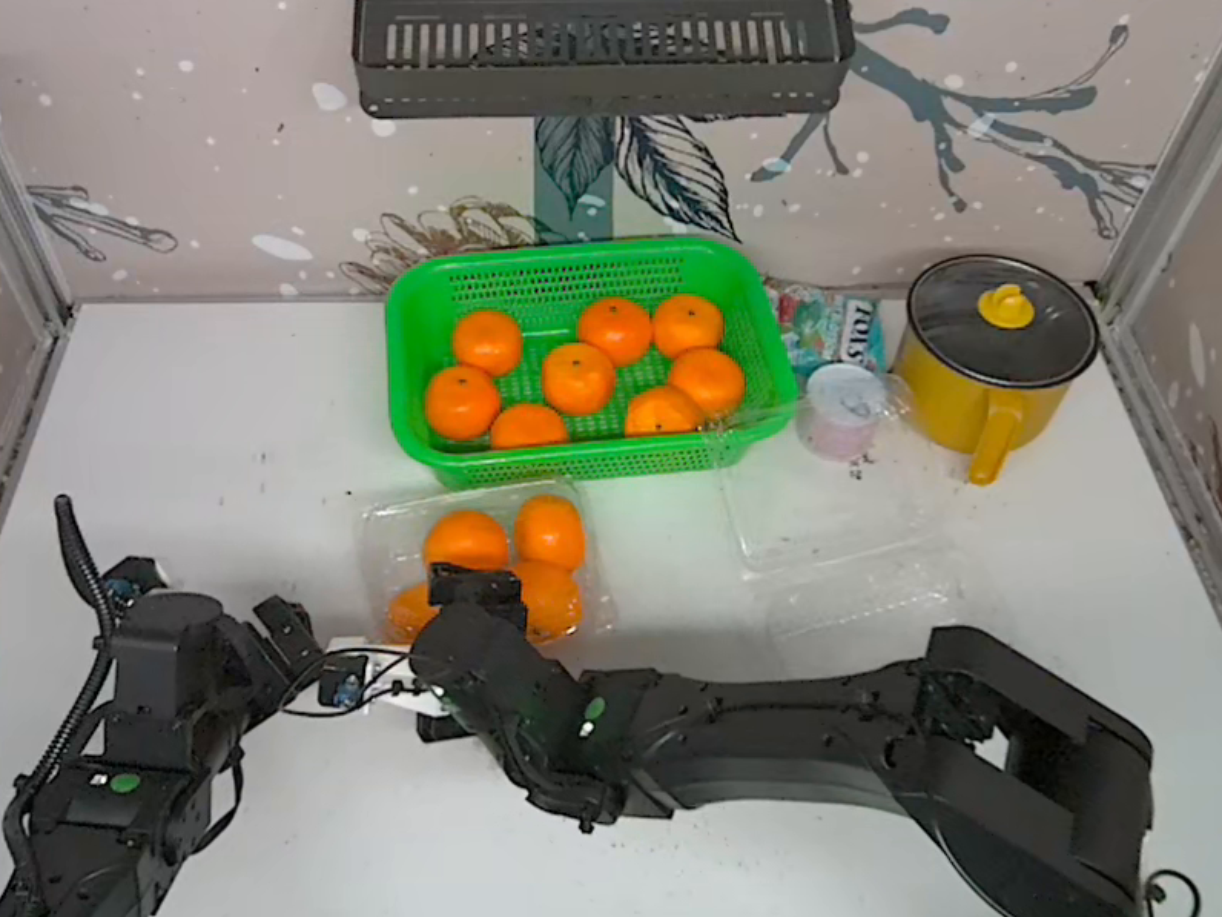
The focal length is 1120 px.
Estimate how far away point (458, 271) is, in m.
1.139
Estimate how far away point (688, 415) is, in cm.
105.2
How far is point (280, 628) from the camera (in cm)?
79.0
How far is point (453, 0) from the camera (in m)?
0.945
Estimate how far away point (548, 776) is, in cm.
66.5
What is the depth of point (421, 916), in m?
0.828
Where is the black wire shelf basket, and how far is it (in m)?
(450, 34), 1.078 m
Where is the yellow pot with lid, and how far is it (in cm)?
(992, 344), 102.4 cm
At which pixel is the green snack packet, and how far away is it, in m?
(828, 324), 1.160 m
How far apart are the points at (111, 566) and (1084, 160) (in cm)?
100.3
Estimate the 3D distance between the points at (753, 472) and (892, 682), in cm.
54.7
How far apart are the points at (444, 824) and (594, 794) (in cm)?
27.6
